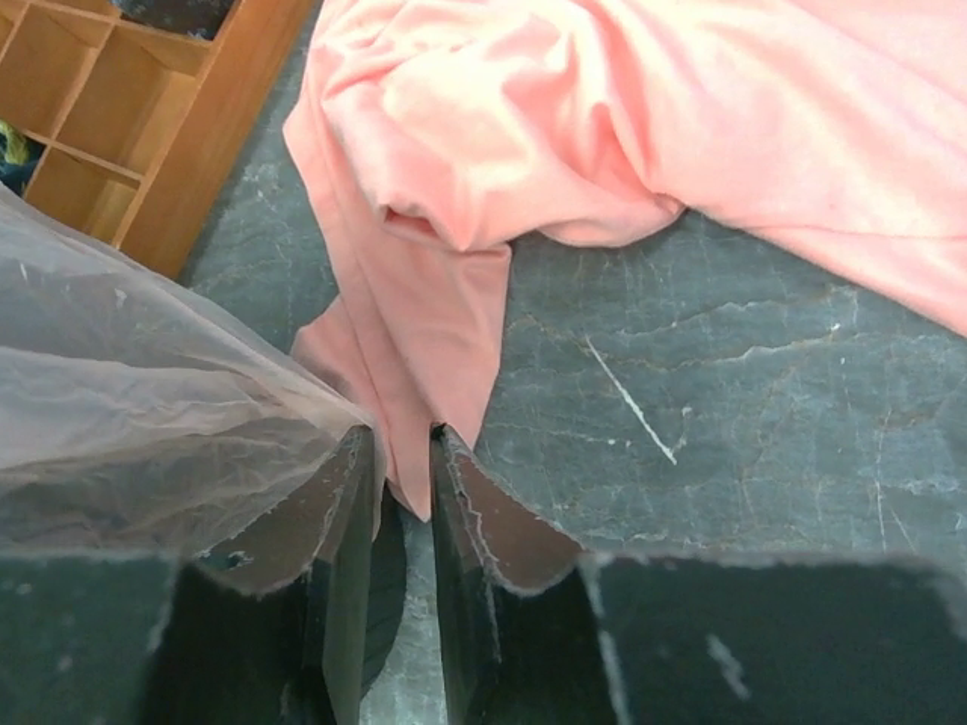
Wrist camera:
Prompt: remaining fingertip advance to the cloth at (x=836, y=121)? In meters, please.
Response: 0.170

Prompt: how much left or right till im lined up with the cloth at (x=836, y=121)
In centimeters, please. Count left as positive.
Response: -18.2

